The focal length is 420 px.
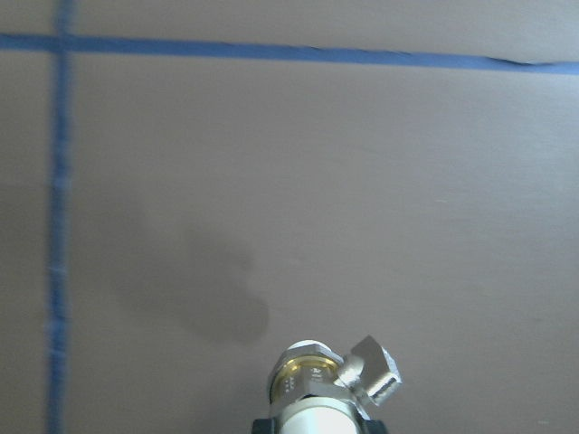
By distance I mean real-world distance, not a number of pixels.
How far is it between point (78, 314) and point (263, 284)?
0.11 m

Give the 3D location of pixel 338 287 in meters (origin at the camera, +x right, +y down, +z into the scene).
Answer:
(0.033, 0.046, 0.283)

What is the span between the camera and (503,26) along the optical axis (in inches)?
12.18

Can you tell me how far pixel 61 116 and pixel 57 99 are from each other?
10 millimetres

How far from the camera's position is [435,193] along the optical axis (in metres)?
0.30

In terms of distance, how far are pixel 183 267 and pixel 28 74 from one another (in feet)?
0.46

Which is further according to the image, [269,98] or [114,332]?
[269,98]

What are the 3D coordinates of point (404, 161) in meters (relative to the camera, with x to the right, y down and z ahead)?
(0.080, -0.040, 0.293)

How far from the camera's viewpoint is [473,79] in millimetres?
304

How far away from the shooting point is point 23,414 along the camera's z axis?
238mm

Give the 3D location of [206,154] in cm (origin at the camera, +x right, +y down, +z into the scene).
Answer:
(-5.2, -4.1, 26.2)

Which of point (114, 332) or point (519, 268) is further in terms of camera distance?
point (519, 268)

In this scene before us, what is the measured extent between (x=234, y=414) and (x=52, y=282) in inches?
5.37

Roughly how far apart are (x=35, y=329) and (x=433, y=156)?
0.28 metres

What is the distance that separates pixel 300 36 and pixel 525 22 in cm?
17.6

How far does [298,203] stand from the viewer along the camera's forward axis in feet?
0.91

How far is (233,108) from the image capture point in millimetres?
266

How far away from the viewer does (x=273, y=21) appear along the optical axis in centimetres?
27.1

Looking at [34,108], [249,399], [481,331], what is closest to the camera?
[34,108]

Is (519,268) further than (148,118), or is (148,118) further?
(519,268)

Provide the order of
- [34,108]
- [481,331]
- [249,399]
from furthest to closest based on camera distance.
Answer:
1. [481,331]
2. [249,399]
3. [34,108]

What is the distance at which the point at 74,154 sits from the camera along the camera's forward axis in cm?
24.5

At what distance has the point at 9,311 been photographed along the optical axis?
0.777 feet
